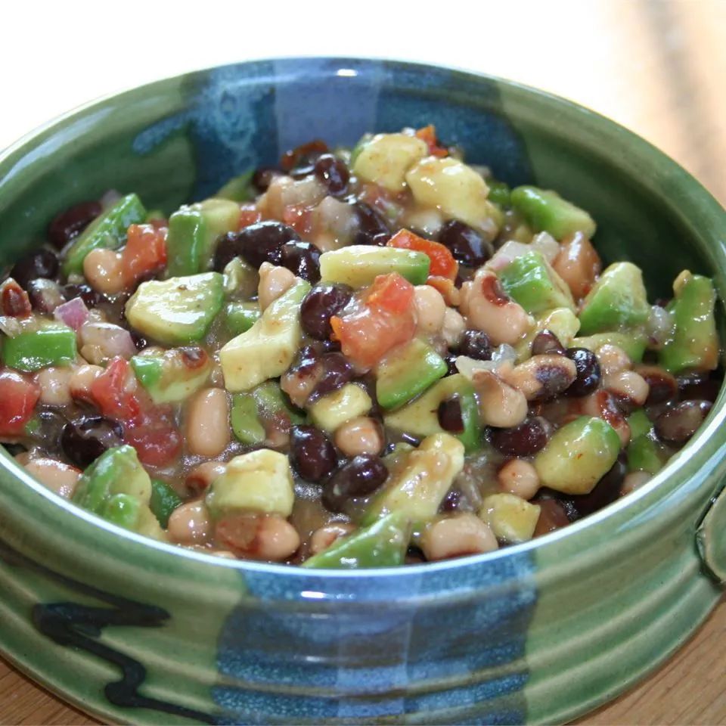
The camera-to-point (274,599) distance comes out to 22 cm.
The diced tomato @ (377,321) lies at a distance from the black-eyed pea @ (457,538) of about 4 cm.
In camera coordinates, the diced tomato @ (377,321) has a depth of 27 cm.
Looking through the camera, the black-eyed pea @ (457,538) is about 25 cm away.
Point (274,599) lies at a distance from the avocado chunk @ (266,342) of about 6 cm.
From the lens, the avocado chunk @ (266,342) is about 27 cm away.
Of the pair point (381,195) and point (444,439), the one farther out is point (381,195).
